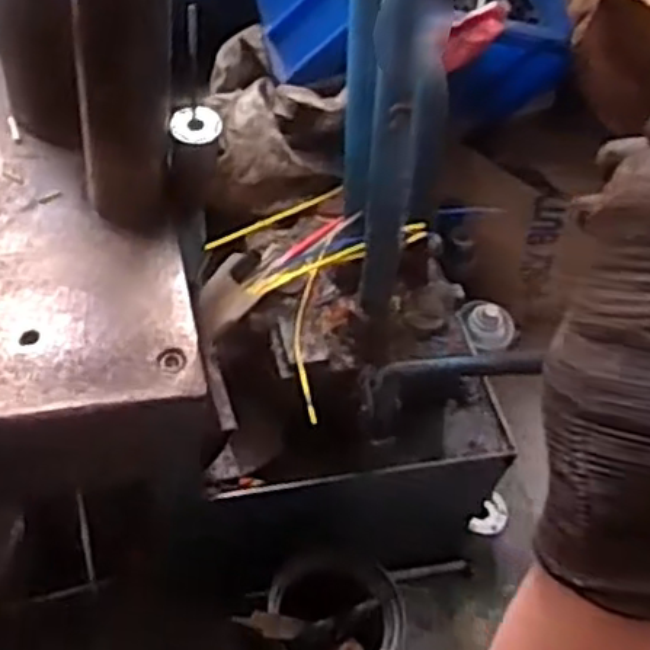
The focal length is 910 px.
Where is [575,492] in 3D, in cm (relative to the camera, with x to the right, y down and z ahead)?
(7.2, 4.9, 29.5)

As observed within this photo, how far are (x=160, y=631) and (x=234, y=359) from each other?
276 millimetres

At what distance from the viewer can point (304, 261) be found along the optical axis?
30.41 inches

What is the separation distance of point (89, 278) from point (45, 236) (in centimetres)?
5.4

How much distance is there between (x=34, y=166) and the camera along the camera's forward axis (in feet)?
2.337

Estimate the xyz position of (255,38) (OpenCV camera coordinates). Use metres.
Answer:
(-0.073, -0.287, 0.895)

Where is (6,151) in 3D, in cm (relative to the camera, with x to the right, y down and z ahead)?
(-26.5, -14.4, 71.6)

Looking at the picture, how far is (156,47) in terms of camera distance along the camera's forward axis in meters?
0.589

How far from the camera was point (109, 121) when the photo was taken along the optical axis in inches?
24.27

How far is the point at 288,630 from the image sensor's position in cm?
78.4

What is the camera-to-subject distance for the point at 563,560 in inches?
12.07

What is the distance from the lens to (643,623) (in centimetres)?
29.9

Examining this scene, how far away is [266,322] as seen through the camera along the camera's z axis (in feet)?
2.531

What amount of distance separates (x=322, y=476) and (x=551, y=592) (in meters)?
0.485

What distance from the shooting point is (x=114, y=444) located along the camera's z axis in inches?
35.35
